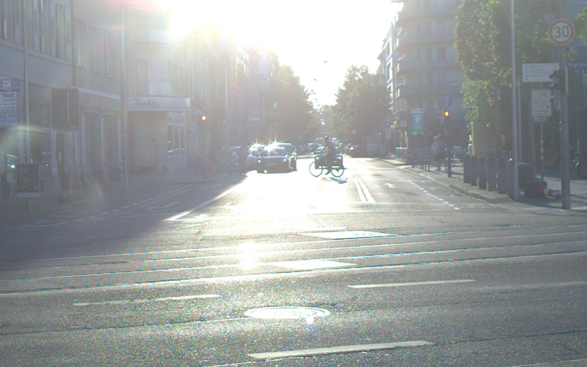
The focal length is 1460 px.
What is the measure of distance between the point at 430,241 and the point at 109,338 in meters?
10.6

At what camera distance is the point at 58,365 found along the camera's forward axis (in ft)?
33.4

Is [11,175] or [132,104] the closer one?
[11,175]

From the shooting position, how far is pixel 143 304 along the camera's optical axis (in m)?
14.1

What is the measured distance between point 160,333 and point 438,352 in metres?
2.43

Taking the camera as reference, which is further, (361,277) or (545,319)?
(361,277)

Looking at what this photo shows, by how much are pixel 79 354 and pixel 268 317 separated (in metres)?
2.67

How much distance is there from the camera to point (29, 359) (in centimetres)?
1059

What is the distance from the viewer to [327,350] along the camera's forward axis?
10887mm

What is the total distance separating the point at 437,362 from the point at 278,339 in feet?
5.45

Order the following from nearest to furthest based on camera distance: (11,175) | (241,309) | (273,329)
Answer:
(273,329) → (241,309) → (11,175)

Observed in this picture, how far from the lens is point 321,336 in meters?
11.6

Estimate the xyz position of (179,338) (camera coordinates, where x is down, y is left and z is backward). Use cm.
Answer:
(122, 91, -1157)

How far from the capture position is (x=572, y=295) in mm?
14224

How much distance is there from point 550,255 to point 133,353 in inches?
354

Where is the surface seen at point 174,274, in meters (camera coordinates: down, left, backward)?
(1.07, 1.41, -17.31)

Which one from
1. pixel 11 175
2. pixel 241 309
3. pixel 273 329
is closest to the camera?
pixel 273 329

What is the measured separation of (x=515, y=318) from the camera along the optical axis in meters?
12.6

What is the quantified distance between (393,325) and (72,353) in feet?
9.07

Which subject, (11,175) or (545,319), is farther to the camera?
(11,175)

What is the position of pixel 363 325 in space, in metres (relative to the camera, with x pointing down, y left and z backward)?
(1.19, -0.60, -12.32)

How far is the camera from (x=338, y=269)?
1770 centimetres

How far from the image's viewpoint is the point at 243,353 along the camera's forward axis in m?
10.7
